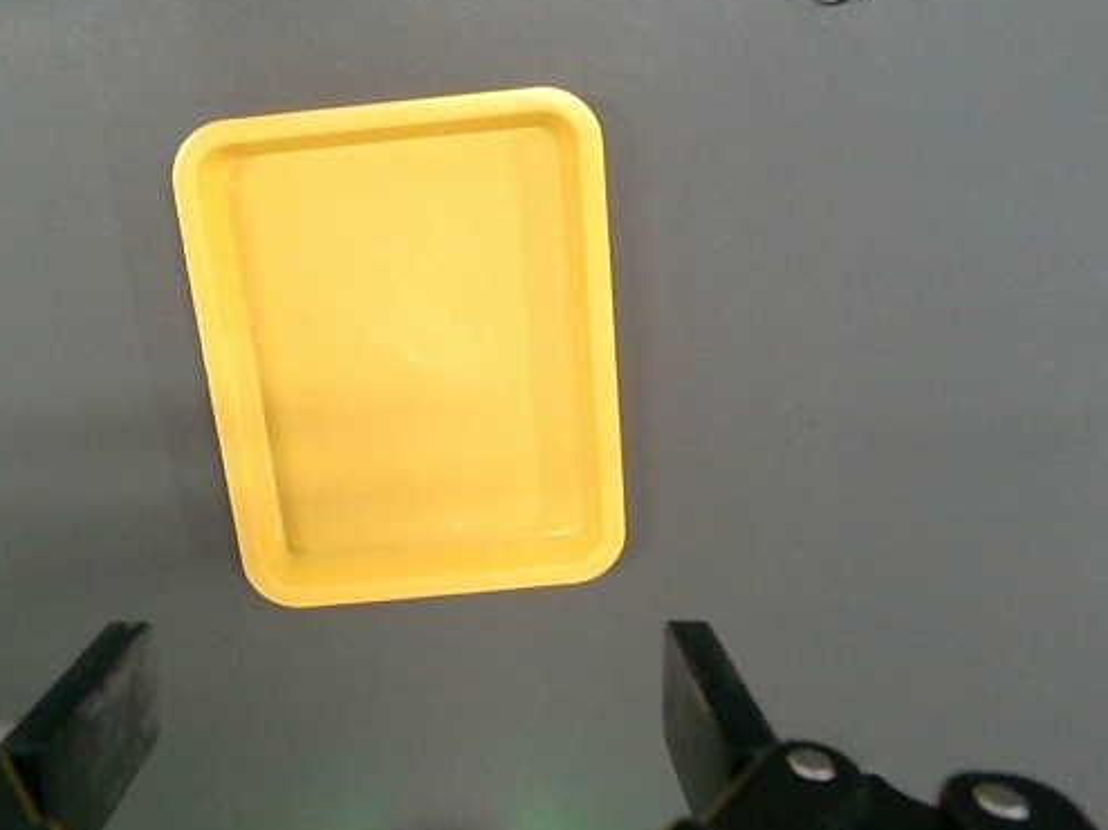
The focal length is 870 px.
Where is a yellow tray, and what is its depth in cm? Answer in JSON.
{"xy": [395, 263], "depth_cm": 57.4}
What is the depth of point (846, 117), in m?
0.55
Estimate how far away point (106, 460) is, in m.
0.61
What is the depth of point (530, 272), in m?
0.58
